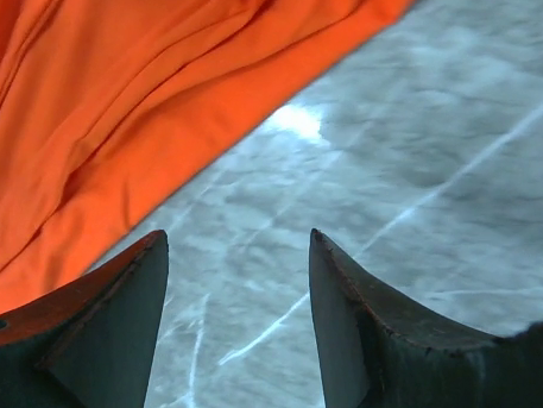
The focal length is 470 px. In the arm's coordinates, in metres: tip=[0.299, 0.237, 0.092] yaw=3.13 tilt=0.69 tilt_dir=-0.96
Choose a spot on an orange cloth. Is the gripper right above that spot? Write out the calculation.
Orange cloth: at (79, 50)
Where the gripper would land: (316, 174)
Gap right in the picture ≈ -0.132 m
Gap up in the picture ≈ 0.052 m
Picture right, in the arm's axes = (cos(yaw), sin(yaw)) = (cos(3.13), sin(3.13)) = (-1.000, 0.012)
Picture up, in the arm's axes = (-sin(yaw), cos(yaw)) = (-0.012, -1.000)
Move = gap right · picture right + gap up · picture up = -0.132 · (-1.000, 0.012) + 0.052 · (-0.012, -1.000) = (0.131, -0.054) m
Target = tip + move = (0.299, 0.237) + (0.131, -0.054) = (0.430, 0.183) m
Length of the move = √(0.131² + (-0.054)²) = 0.142 m
Lined up (within 0.02 m)? 0.142 ≥ 0.02, so no
